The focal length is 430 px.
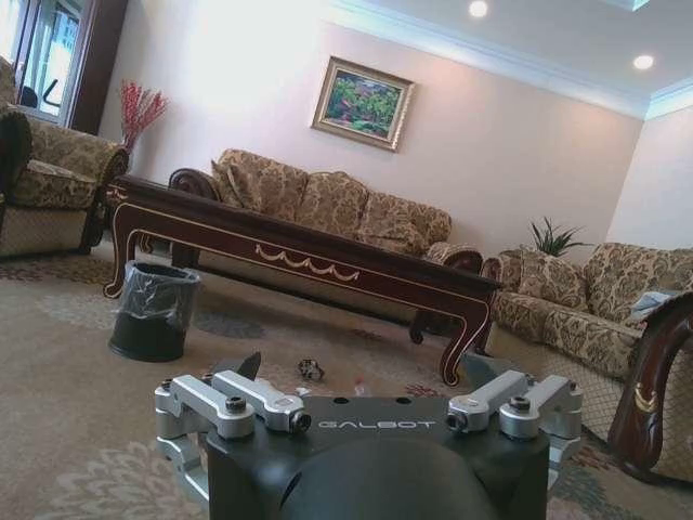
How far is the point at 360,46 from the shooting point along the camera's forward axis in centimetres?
371.6

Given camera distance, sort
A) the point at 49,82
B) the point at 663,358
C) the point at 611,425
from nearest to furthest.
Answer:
the point at 663,358 < the point at 611,425 < the point at 49,82

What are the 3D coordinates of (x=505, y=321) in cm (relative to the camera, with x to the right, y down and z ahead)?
(93.0, 33.2, 240.2)

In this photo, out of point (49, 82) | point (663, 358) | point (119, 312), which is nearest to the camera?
point (119, 312)

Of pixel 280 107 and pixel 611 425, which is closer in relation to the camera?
pixel 611 425

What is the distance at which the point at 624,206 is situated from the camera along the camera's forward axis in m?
3.819

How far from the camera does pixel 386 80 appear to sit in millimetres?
3740

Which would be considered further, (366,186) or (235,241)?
(366,186)

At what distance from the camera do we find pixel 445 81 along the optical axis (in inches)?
148.64

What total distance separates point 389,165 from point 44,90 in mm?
2882

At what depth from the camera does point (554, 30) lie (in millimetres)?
3292

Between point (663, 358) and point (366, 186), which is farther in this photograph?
point (366, 186)

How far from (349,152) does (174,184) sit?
5.284 ft

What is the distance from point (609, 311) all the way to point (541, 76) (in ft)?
7.956

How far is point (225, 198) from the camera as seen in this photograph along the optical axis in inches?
116.31

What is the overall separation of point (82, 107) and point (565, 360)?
149.75 inches

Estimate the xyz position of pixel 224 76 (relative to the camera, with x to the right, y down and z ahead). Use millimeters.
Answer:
(-1019, -1629, 3682)

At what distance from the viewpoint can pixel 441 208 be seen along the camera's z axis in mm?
3854

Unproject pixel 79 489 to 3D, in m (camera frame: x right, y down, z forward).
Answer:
(-0.438, 0.379, 0.702)

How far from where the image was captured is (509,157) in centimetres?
384.8

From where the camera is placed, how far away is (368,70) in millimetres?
3725

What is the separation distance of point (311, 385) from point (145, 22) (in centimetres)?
365.5

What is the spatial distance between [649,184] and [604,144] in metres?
0.552
